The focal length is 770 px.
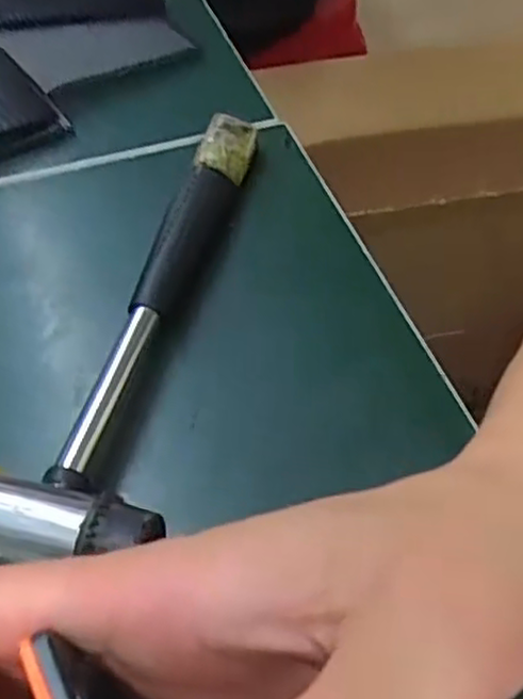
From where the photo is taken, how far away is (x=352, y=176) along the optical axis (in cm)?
93.7

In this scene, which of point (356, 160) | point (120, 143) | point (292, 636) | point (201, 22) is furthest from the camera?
point (356, 160)

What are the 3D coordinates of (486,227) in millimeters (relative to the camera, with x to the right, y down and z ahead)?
(178, -96, 604)

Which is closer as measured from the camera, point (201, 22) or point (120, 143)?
point (120, 143)

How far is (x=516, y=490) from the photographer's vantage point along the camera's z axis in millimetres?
159

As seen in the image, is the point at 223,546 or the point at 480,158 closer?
the point at 223,546

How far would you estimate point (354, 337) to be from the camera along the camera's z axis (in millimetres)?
336

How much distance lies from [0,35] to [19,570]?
391 millimetres

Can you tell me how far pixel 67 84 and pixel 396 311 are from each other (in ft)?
0.719

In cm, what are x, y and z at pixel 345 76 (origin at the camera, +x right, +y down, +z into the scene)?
(10.8, -34.7, 99.9)

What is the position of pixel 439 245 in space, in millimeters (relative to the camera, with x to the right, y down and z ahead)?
(144, -84, 619)

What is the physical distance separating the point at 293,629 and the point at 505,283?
55.9 centimetres

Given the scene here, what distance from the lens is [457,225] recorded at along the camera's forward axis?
1.975ft

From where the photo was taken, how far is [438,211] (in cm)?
59.3

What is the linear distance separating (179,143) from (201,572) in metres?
0.313

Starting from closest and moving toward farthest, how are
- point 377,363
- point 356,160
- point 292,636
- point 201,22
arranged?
point 292,636 < point 377,363 < point 201,22 < point 356,160

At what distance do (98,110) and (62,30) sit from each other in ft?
0.259

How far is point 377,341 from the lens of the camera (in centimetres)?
33.3

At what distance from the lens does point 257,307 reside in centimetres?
34.5

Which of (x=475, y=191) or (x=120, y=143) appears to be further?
(x=475, y=191)

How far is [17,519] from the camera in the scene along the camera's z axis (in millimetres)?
250

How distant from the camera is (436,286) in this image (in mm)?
652

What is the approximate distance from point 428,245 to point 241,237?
29.8 cm
